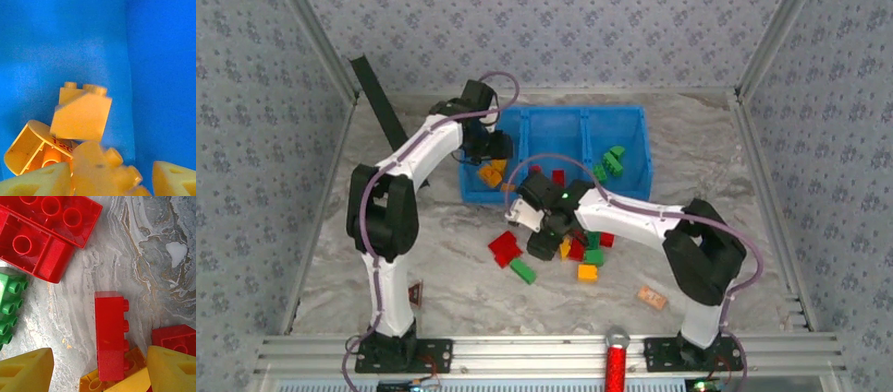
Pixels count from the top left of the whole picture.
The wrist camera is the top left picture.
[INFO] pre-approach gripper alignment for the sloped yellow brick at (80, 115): Left: 1.9 cm, then up: 1.2 cm.
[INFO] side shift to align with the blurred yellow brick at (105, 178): Left: 0.2 cm.
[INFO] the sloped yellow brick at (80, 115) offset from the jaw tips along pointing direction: 3.5 cm.
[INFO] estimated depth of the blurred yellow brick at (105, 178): 9.1 cm.
